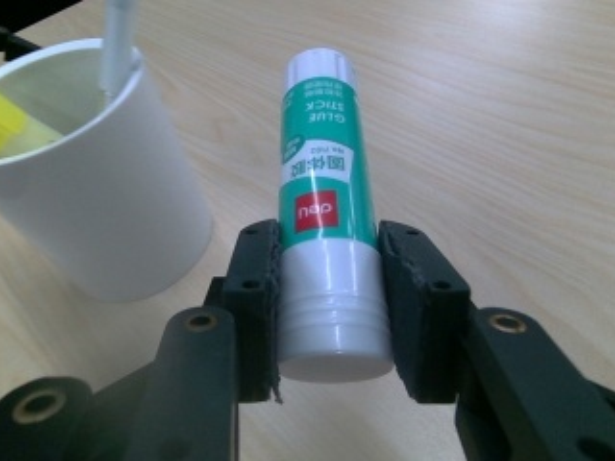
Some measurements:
Am I right that the cup at pixel [95, 202] is closer to the camera than pixel [193, 148], or not?
A: Yes B: No
A
Am I right that the glue stick at pixel [323, 196] is closer to the camera than pixel [300, 143], or not?
A: Yes B: No
A
Am I right that pixel [614, 191] is closer to the camera than the pale thin rod at pixel [116, 45], or not?
A: Yes B: No
B
Am I right that pixel [37, 266] is closer to the camera than pixel [308, 310], or not?
A: No B: Yes
A
Camera-to-pixel [400, 348] range?
A: 84 mm B: 122 mm
A
Say the depth of pixel [312, 323].
A: 377 mm B: 177 mm C: 39 mm D: 83 mm
D
Estimate the distance that separates the cup at pixel [95, 202] and the pale thin rod at pixel [116, 45].
A: 40 mm B: 87 mm C: 27 mm D: 59 mm
D
